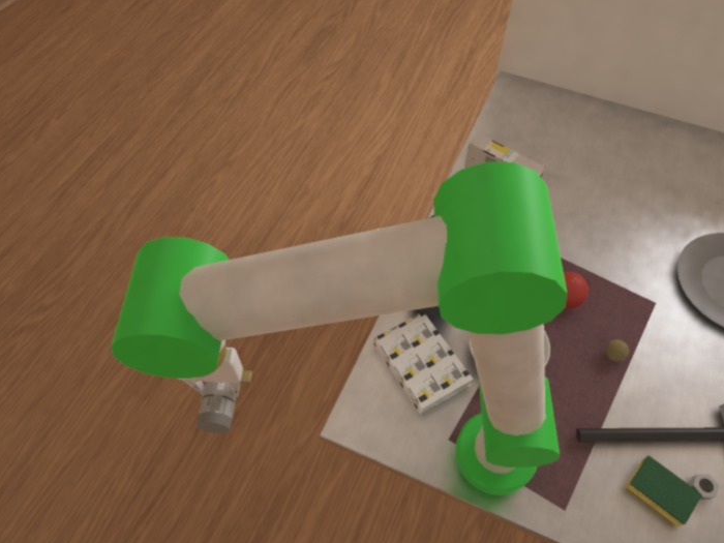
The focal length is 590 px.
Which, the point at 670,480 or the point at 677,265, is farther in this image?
the point at 677,265

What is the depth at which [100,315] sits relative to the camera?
2092 mm

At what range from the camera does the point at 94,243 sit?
2.265m

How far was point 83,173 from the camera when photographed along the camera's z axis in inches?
96.94

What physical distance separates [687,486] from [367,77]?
2246 mm

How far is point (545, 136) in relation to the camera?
153.7 centimetres

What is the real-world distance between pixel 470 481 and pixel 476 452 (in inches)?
2.07

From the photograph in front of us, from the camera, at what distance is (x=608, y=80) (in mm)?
1564

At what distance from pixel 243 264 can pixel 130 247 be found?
1.821 metres

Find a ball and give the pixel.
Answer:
[616,350]

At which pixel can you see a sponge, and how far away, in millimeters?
(664, 490), 1027 millimeters

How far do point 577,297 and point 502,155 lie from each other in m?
0.385

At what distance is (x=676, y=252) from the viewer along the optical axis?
4.377 feet

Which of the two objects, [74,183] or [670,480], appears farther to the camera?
[74,183]

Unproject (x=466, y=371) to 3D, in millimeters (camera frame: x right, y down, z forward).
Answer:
(202, 194, 1144)

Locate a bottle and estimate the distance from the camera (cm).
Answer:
(216, 408), 82.9 cm

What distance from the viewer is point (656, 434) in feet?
3.546

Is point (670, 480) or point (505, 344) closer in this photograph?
point (505, 344)

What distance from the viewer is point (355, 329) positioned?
206.2 centimetres

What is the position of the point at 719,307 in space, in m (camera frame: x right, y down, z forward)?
(0.750, 0.076, 1.248)
